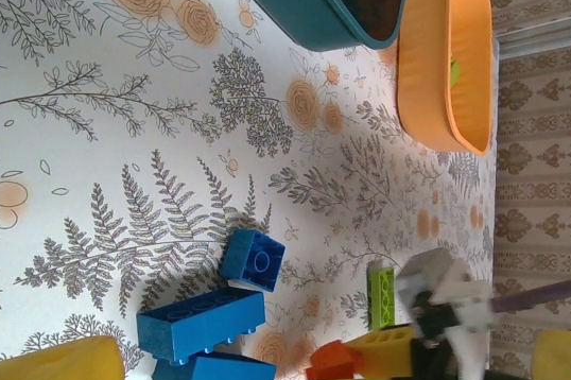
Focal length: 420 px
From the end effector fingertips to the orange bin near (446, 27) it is 412 millimeters.
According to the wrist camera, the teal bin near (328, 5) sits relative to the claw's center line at 69 millimeters up.
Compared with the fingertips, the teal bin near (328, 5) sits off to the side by 3 millimeters right.
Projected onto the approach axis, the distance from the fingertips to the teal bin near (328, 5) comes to 219 millimeters.
